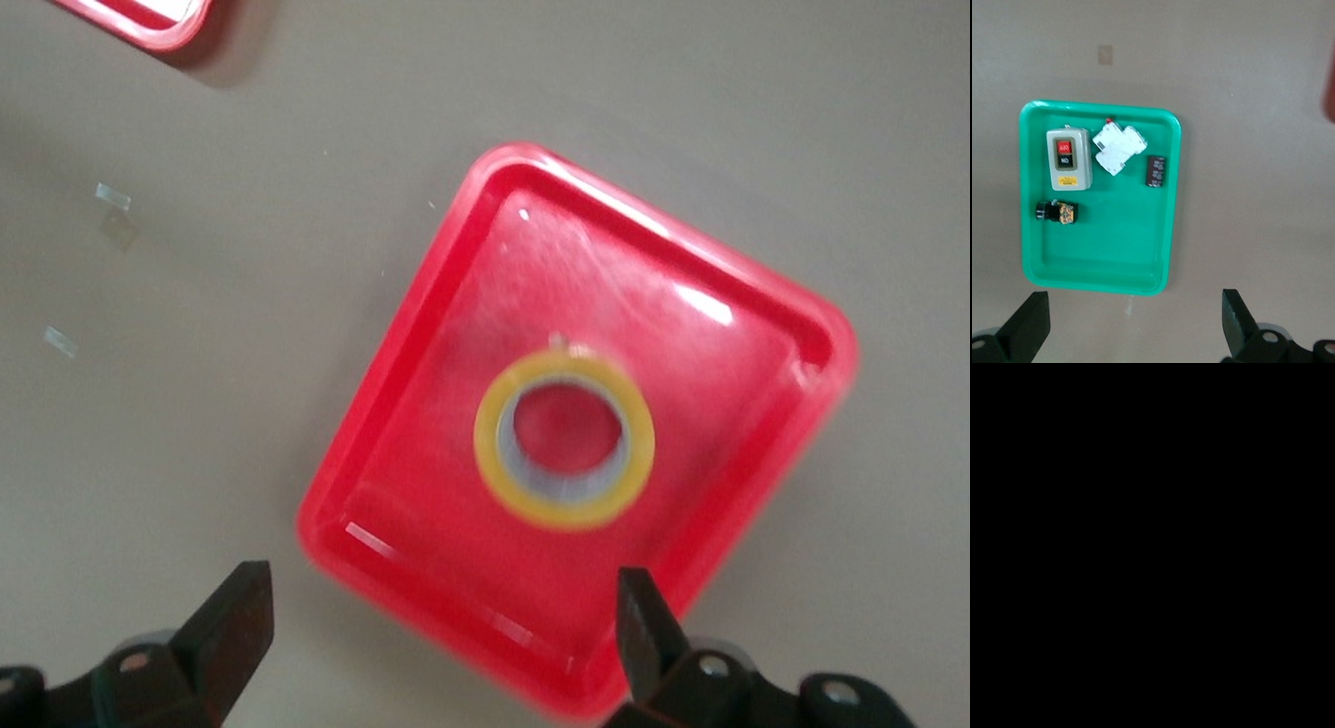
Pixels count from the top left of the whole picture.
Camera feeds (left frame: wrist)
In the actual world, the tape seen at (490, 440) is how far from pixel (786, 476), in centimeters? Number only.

19.9

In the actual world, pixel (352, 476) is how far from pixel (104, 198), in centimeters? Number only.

29.4

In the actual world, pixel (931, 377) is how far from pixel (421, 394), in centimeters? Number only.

33.1

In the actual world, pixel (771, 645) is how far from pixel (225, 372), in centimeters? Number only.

44.9

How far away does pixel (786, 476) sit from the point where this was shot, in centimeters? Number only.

38.8

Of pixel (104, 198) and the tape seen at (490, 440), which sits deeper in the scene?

pixel (104, 198)

